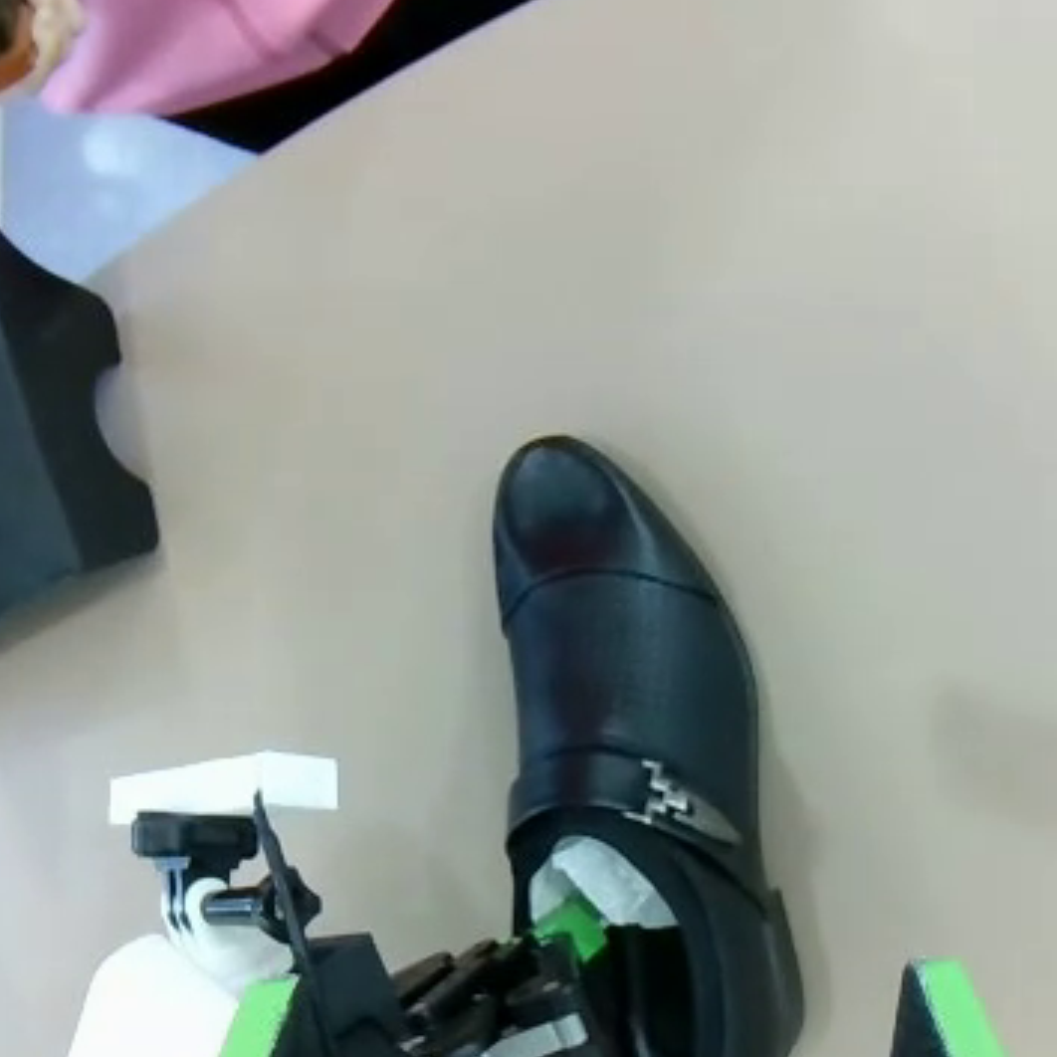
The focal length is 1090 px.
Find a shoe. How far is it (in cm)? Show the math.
Pixel: (634, 685)
Opposite edges: (511, 802), (756, 763)
Size in the image = sqrt((756 - 511)^2 + (802 - 763)^2) = 248 px
Physical size: about 9.3 cm
Distance = focal length * physical size / size in the image = 1090 * 9.3 / 248 = 40.9 cm
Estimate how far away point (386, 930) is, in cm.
51.3
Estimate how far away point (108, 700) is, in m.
0.593
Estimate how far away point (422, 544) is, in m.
0.494
